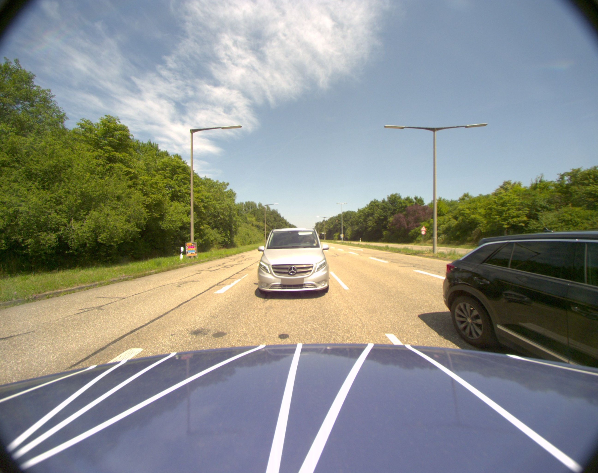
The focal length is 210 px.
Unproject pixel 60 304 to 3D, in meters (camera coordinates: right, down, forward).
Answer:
(-6.46, 1.75, 5.65)

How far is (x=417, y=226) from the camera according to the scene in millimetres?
43415

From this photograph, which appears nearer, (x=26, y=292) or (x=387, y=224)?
(x=26, y=292)

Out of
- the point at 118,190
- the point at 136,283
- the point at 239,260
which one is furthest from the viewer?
the point at 239,260

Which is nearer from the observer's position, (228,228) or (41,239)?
(41,239)

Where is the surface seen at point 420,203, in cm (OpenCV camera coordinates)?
(2658, -780, 4632)

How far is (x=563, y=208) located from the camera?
20.8 meters

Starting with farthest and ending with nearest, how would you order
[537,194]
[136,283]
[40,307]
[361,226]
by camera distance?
[361,226] > [537,194] > [136,283] > [40,307]

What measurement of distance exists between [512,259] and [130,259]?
20.0 m

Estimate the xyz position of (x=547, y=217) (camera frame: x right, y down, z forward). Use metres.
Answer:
(25.56, -2.16, 21.70)

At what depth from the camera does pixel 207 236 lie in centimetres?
2527

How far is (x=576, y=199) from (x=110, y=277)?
37.5m

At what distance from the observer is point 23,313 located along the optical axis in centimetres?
496

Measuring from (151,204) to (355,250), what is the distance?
63.1ft

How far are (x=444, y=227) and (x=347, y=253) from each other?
84.0 ft

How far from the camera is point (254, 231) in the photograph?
197 ft

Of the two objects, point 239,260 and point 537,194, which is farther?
point 537,194

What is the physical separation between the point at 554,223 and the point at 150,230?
121 ft

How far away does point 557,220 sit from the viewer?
67.8ft

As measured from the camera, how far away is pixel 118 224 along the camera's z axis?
33.4 feet

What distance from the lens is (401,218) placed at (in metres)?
45.0

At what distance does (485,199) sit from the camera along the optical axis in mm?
32903

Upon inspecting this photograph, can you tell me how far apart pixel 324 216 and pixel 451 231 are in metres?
45.6
